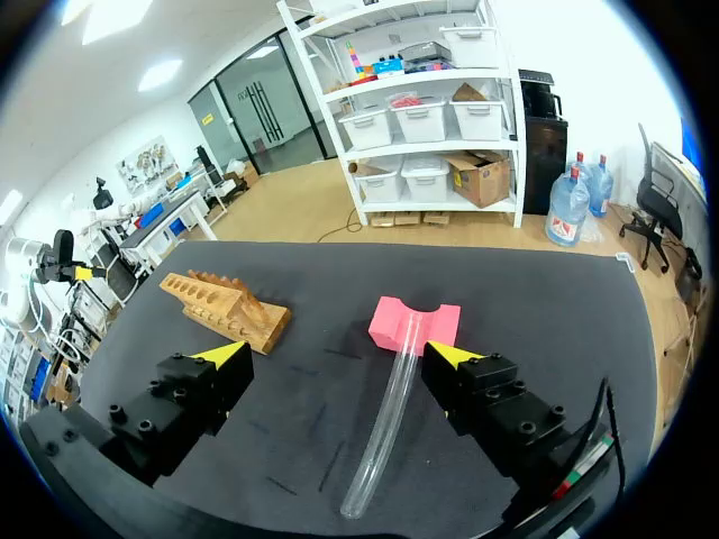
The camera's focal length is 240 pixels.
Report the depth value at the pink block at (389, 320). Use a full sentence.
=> From where the picture was taken, the pink block at (389, 320) is about 8.5 inches away.
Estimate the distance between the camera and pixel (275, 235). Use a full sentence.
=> Pixel (275, 235) appears at a camera distance of 85.5 inches.
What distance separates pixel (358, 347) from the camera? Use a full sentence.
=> From the lens, pixel (358, 347) is about 9.7 inches away.
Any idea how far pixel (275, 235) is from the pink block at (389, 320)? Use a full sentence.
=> A string stretched from pixel (275, 235) to the pink block at (389, 320) would measure 82.5 inches.
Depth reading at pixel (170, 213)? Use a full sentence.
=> The z-distance from the camera to pixel (170, 213) is 53.6 inches.
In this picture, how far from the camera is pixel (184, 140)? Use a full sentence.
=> The estimated depth of pixel (184, 140) from the camera is 135.5 inches.
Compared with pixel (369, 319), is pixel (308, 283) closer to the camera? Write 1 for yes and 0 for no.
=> 0
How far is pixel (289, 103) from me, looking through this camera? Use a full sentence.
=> The range from the camera to pixel (289, 103) is 114.9 inches.
